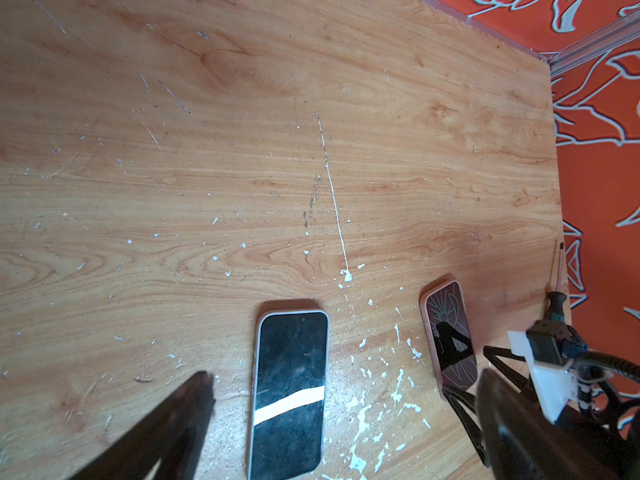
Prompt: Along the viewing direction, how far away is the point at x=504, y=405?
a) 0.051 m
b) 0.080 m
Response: b) 0.080 m

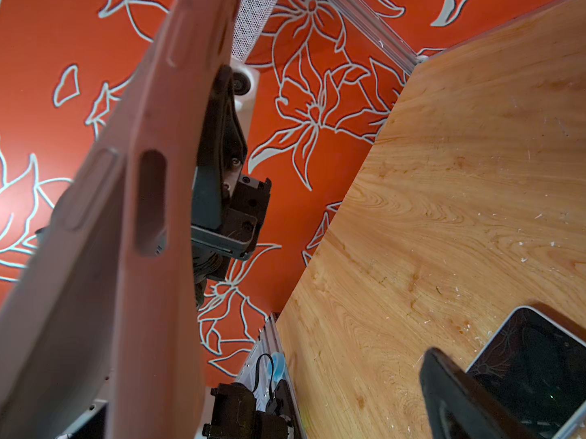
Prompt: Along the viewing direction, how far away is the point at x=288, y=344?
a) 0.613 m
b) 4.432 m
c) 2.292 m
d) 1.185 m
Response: a) 0.613 m

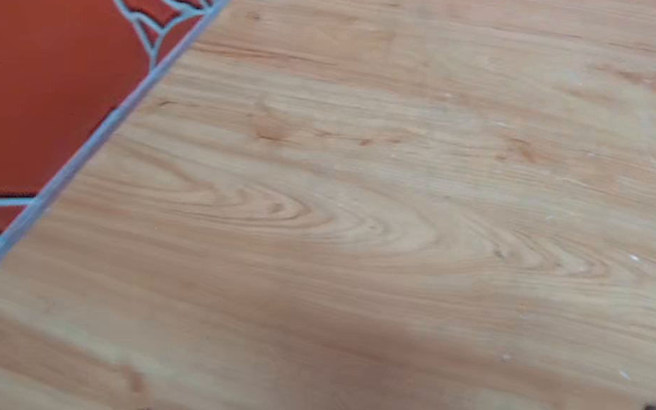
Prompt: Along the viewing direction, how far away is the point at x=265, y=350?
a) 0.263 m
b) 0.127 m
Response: a) 0.263 m

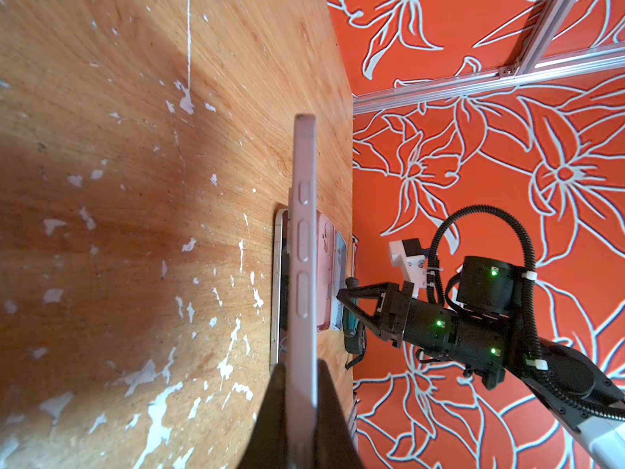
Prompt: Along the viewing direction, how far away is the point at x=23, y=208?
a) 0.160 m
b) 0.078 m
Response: b) 0.078 m

